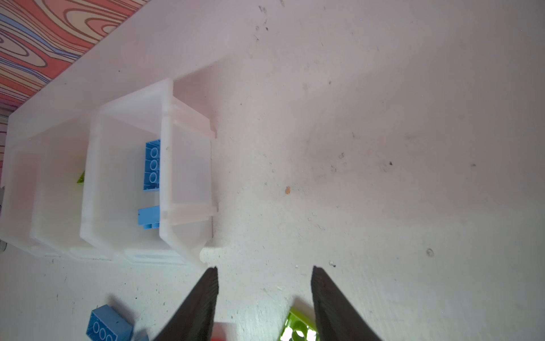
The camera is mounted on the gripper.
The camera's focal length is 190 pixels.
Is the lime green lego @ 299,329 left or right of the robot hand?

Right

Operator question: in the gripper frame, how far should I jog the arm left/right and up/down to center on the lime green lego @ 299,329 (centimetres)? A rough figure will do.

Right 4 cm / down 12 cm

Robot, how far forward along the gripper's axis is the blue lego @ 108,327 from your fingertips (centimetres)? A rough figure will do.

Approx. 8 cm

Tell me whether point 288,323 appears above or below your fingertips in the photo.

Below

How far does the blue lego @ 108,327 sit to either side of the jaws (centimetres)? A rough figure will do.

Left 20 cm

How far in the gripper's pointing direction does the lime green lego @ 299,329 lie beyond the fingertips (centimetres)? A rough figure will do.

Approx. 3 cm

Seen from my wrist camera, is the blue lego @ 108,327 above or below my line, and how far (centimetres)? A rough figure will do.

Down 20 cm

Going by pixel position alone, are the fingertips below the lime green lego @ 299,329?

No

